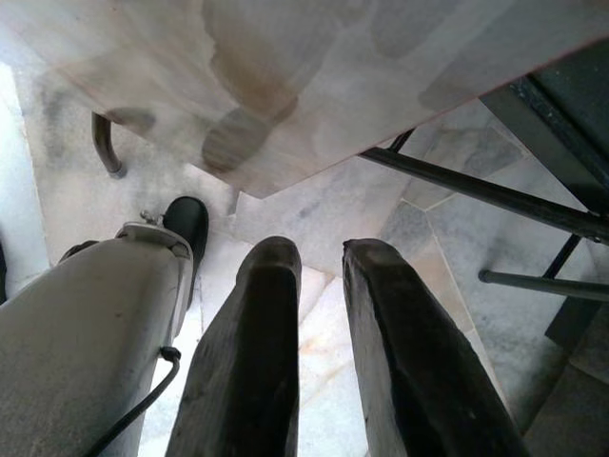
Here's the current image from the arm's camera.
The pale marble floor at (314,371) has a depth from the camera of 0.68 m.
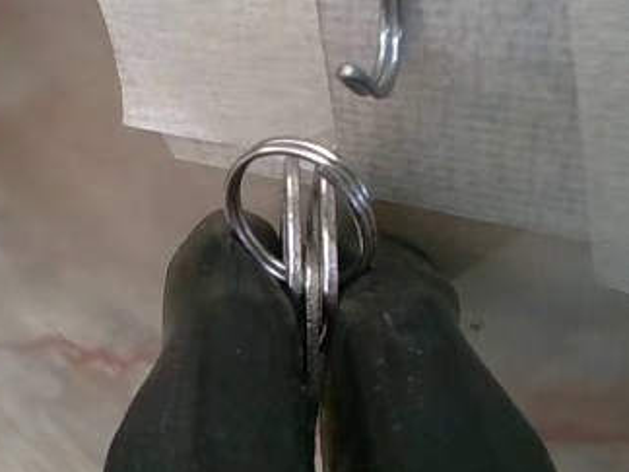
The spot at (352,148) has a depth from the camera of 0.10 m.
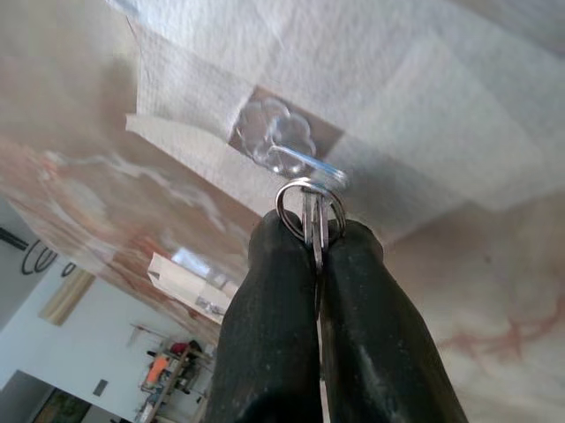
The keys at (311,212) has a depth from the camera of 0.09 m.
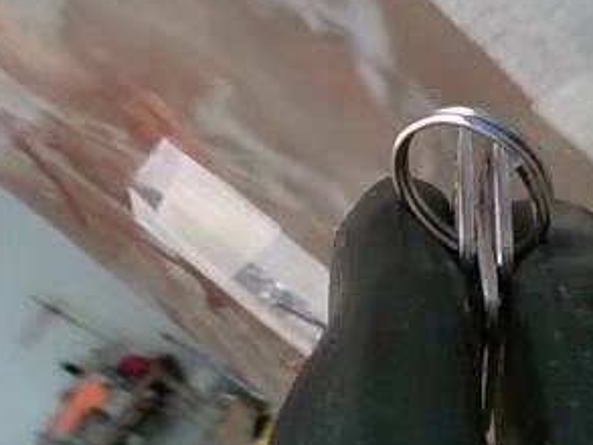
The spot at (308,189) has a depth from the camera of 0.19 m.
